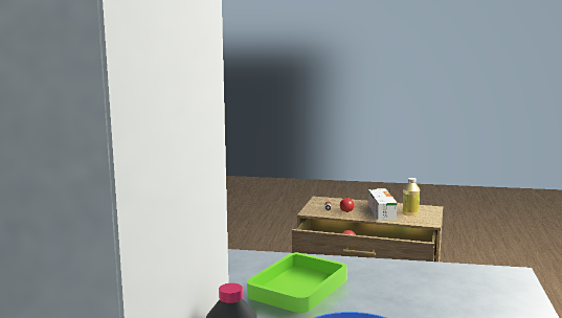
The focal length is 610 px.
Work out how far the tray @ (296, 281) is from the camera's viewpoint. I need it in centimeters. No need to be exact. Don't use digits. one hundred nine centimetres
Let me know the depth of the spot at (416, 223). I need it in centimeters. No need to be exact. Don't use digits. two hundred thirty-nine centimetres
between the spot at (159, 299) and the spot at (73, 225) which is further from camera the spot at (159, 299)
